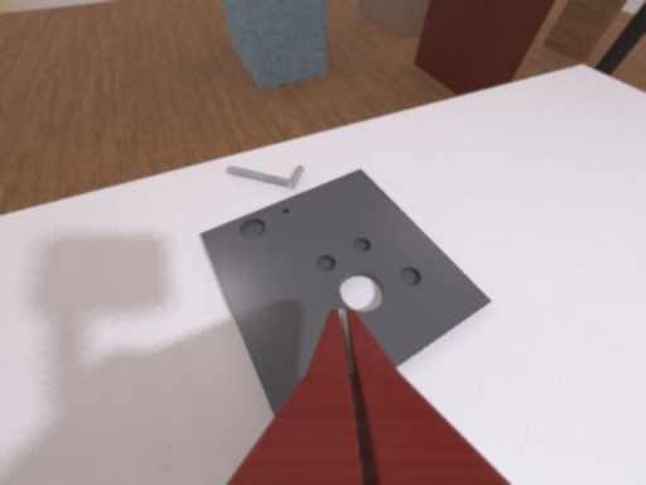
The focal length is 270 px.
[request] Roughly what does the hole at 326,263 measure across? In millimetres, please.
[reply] Approximately 13 mm.
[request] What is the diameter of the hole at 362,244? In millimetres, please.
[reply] Approximately 12 mm.
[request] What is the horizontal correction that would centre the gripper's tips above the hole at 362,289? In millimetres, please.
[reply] Approximately 35 mm.
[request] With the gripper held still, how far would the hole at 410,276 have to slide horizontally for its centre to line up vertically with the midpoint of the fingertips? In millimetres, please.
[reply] Approximately 63 mm.
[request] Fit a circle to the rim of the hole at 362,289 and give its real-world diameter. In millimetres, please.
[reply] Approximately 27 mm.
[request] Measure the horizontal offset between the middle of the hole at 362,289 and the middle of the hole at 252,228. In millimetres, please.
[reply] Approximately 88 mm.
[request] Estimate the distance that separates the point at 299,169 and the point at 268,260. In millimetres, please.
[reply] Approximately 93 mm.
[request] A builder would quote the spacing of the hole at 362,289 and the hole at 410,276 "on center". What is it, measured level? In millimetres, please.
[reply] Approximately 33 mm.
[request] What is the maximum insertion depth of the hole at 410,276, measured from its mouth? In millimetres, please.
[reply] Approximately 5 mm.
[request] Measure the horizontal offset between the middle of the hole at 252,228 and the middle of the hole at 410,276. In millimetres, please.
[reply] Approximately 113 mm.
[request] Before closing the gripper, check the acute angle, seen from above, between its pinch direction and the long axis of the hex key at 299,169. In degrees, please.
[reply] Approximately 17°.
